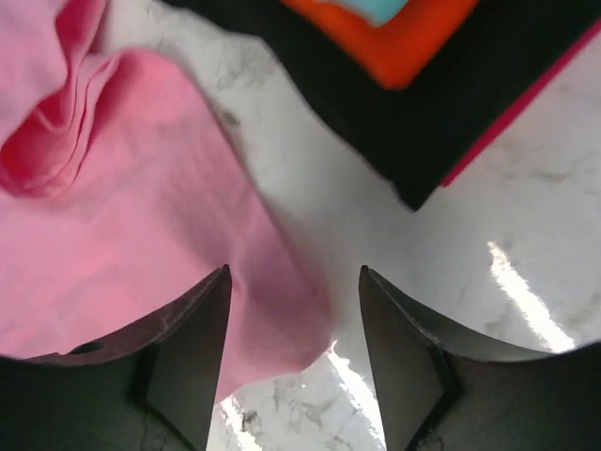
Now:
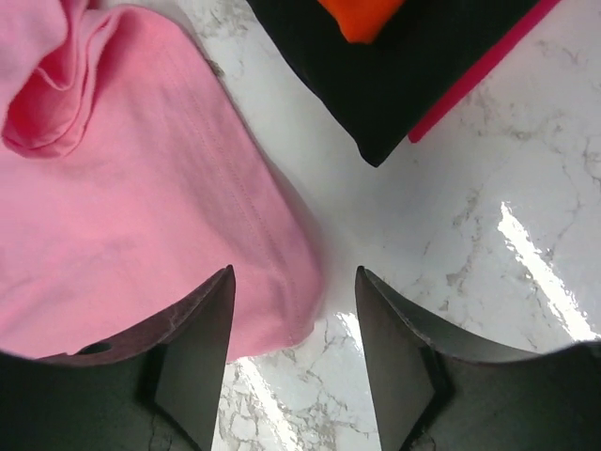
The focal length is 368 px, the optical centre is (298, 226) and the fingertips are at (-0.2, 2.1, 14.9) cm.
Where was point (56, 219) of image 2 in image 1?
[46, 260]
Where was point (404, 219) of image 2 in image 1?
[435, 265]
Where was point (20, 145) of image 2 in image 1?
[10, 187]
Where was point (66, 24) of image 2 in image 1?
[66, 68]
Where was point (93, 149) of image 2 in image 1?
[86, 190]
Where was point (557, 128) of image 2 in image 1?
[587, 169]
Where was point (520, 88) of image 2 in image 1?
[547, 132]
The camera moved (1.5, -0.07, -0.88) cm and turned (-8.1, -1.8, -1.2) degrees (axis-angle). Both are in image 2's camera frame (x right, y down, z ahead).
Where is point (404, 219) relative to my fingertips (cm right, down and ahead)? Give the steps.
Same point in image 1: (435, 265)
Lens distortion: small
Corrected for the turn = (435, 265) rotated by (8.1, 1.8, 1.2) degrees = (447, 216)
Shift in x = 447 - 404 = 43 px
Pixels from centre = 447 - 298 = 149 px
Depth = (focal length * move right - pixels from centre * move ahead) / shift = (368 * 1.5 - 149 * (-0.88)) / 43 = (552 - (-131.12)) / 43 = 683.12 / 43 = 15.9 cm
Right of the camera = (x - centre x) * depth / focal length = (404 - 298) * 15.9 / 368 = 4.6 cm
Down from the camera = (y - centre y) * depth / focal length = (219 - 226) * 15.9 / 368 = -0.3 cm
From the fingertips = (right, down, depth) - fingertips = (4.6, -0.3, 15.9) - (-0.2, 2.1, 14.9) = (4.8, -2.4, 1.0) cm
Between the fingers? no
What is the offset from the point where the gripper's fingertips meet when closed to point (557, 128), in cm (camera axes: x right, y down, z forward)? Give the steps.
Same point in image 1: (587, 169)
Lens distortion: small
Corrected for the turn = (587, 169) rotated by (8.1, 1.8, 1.2) degrees = (618, 119)
Shift in x = 618 - 557 = 61 px
Pixels from centre = 618 - 298 = 320 px
Depth = (focal length * move right - pixels from centre * move ahead) / shift = (368 * 1.5 - 320 * (-0.88)) / 61 = (552 - (-281.6)) / 61 = 833.6 / 61 = 13.7 cm
Right of the camera: about 9.8 cm
Down from the camera: about -3.7 cm
From the fingertips = (right, down, depth) - fingertips = (9.8, -3.7, 13.7) - (-0.2, 2.1, 14.9) = (10.0, -5.8, -1.2) cm
Between the fingers? no
